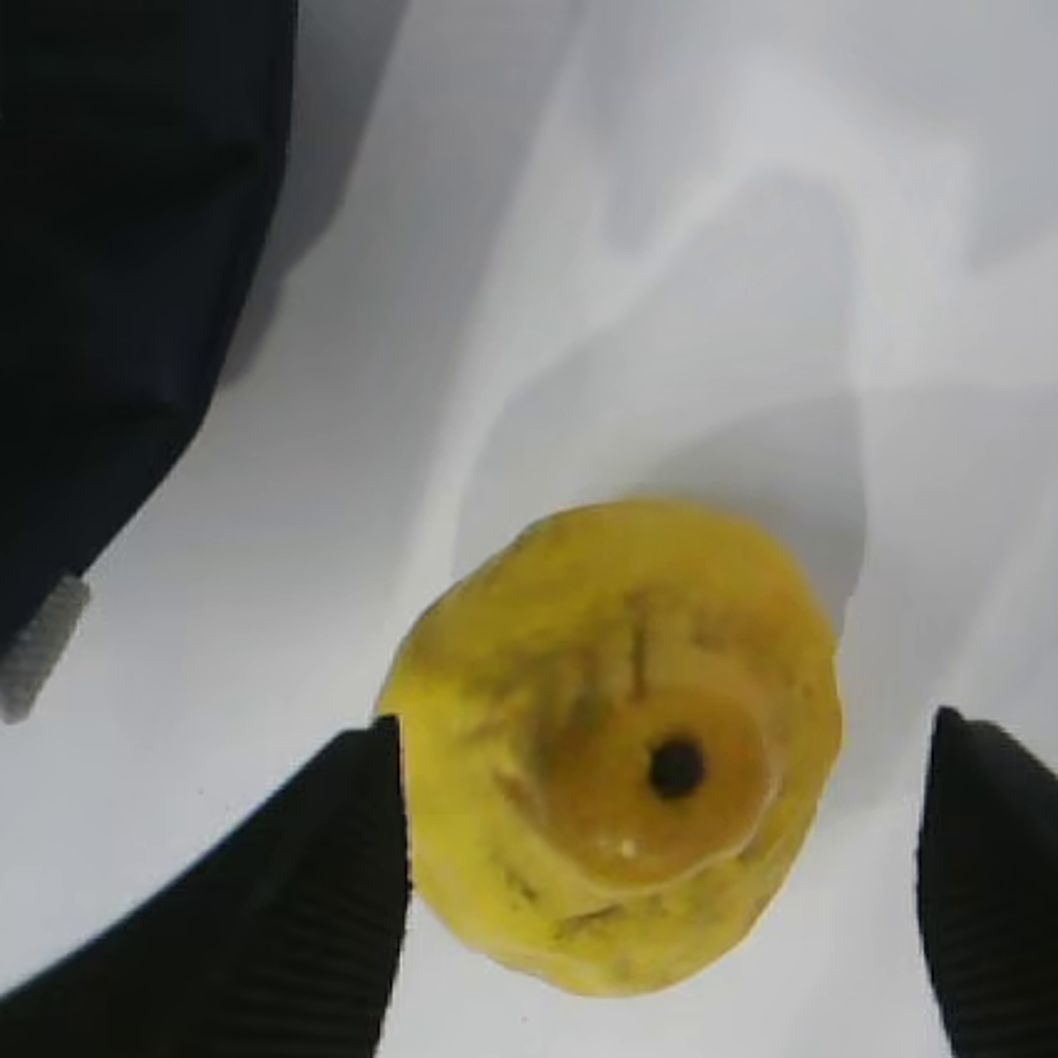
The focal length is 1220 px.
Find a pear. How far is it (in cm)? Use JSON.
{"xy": [614, 743], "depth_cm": 14.3}
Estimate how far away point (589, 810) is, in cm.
14.2
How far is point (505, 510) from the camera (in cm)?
22.1
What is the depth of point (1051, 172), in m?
0.20
